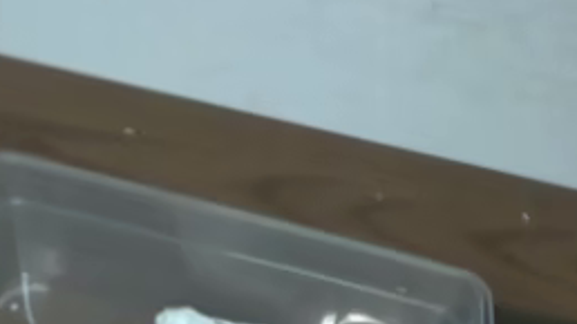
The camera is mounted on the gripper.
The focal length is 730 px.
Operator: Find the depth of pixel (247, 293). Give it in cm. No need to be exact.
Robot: approximately 48 cm
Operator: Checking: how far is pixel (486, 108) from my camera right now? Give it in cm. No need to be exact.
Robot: approximately 65 cm
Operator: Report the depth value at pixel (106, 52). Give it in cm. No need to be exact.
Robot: approximately 68 cm
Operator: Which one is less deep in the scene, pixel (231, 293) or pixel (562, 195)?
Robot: pixel (231, 293)
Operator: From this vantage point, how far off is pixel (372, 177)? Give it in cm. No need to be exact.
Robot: approximately 65 cm
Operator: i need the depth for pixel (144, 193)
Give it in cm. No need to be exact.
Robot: approximately 45 cm
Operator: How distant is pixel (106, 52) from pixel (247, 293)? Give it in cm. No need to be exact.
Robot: approximately 30 cm
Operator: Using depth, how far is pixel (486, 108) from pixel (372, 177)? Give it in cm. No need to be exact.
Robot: approximately 12 cm
